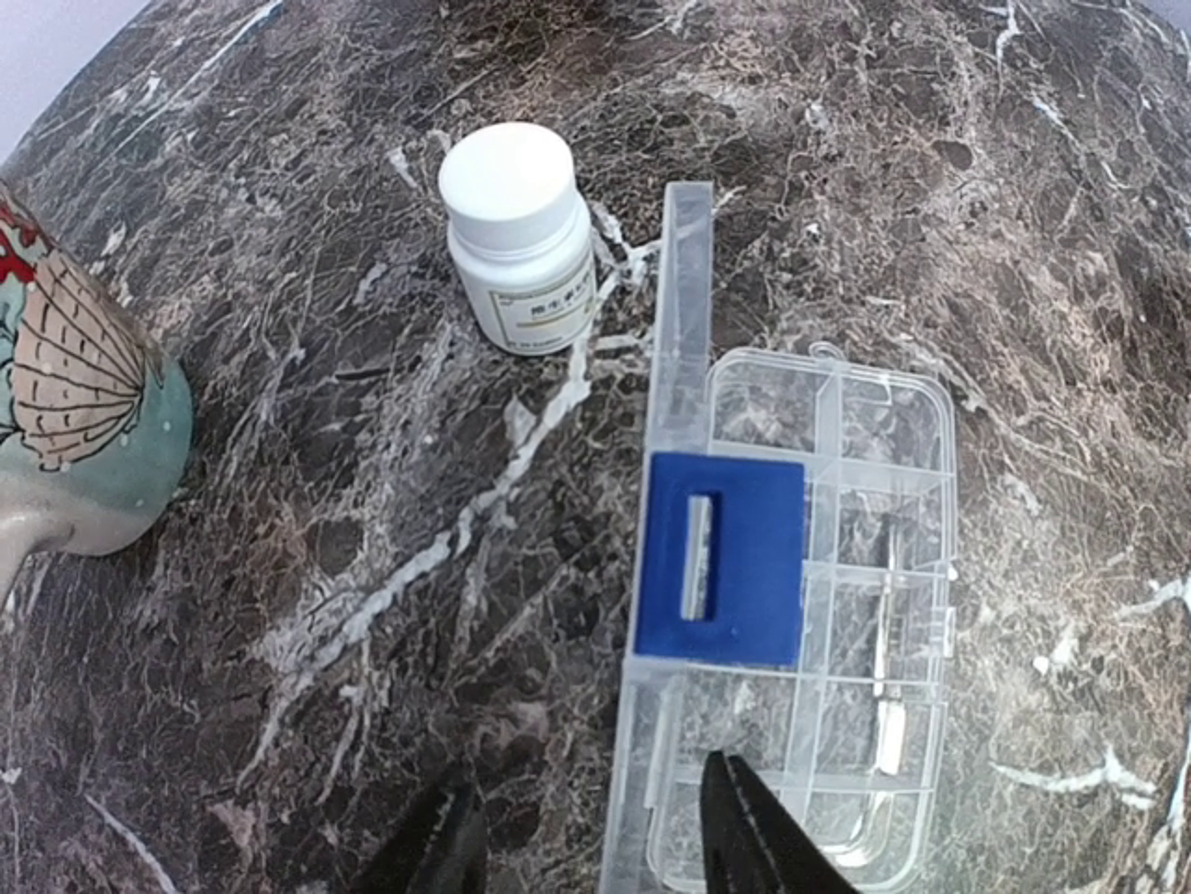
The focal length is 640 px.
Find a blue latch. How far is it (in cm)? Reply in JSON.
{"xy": [750, 624], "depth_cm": 7.0}
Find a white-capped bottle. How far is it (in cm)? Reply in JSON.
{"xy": [518, 231], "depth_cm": 12.3}
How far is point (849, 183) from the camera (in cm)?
18.9
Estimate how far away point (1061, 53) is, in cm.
21.7
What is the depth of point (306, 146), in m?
0.209
